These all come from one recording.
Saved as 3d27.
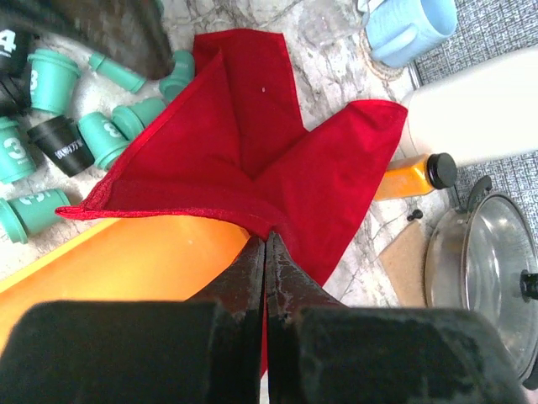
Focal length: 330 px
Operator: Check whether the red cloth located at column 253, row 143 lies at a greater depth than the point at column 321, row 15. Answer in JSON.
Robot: {"result": false}
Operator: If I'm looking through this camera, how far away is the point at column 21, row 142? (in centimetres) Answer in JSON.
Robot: {"result_cm": 24.2}
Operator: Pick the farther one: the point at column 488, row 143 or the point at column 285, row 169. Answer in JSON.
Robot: {"result": "point at column 488, row 143"}
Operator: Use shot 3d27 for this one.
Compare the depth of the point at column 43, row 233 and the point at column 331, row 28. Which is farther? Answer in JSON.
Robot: {"result": "point at column 331, row 28"}
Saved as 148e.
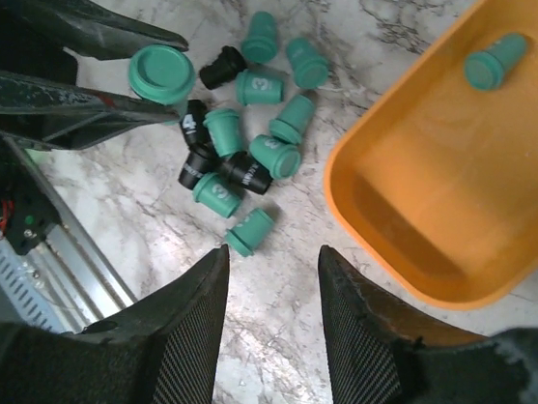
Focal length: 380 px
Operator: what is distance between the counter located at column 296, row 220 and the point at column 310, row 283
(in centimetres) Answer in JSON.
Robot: {"result_cm": 6.1}
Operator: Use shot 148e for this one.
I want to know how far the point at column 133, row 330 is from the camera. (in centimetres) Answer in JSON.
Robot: {"result_cm": 7.1}
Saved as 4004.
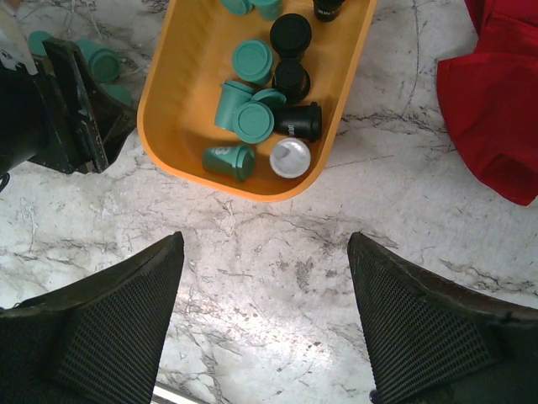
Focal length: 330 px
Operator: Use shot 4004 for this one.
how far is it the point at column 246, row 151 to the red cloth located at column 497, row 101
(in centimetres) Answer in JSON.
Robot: {"result_cm": 21.7}
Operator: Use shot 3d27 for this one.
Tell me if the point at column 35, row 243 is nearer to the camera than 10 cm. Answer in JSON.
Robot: {"result": false}
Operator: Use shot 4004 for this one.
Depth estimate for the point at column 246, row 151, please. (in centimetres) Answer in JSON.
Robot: {"result_cm": 29.8}
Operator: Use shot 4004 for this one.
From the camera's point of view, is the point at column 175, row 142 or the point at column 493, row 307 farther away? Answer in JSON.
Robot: {"result": "point at column 175, row 142"}
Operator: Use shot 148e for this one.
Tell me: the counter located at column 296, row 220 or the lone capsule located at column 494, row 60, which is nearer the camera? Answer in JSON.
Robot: {"result": "lone capsule"}
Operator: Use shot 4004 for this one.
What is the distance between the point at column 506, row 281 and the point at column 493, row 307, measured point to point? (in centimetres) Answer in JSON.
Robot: {"result_cm": 29.0}
